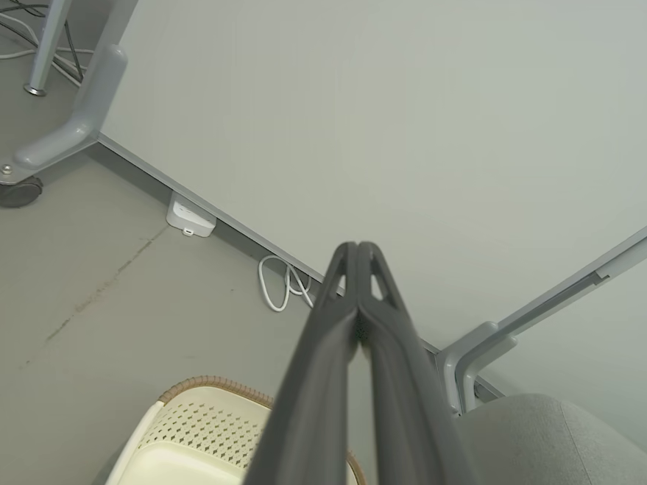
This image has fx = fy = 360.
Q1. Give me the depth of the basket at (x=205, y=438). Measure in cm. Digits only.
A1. 51.5

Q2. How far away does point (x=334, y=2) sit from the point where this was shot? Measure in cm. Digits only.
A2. 52.5

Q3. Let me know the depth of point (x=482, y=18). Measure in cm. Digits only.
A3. 50.2

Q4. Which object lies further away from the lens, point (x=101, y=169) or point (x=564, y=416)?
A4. point (x=101, y=169)

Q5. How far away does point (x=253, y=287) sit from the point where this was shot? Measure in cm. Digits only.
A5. 79.8

